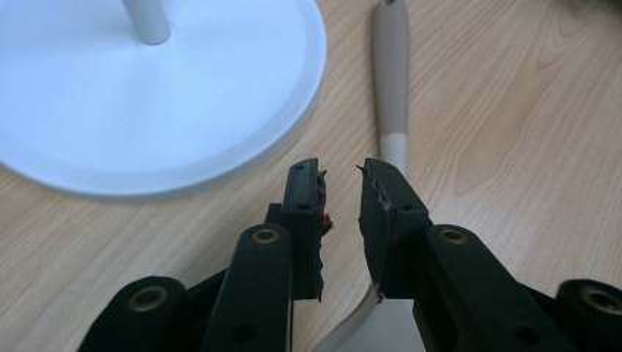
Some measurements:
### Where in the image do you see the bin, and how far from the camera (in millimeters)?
No bin in view, so I can't say.

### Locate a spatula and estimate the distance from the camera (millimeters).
(x=392, y=66), 205 millimetres

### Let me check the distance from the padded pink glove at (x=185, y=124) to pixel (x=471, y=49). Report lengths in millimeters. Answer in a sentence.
The camera can't see the padded pink glove from here.

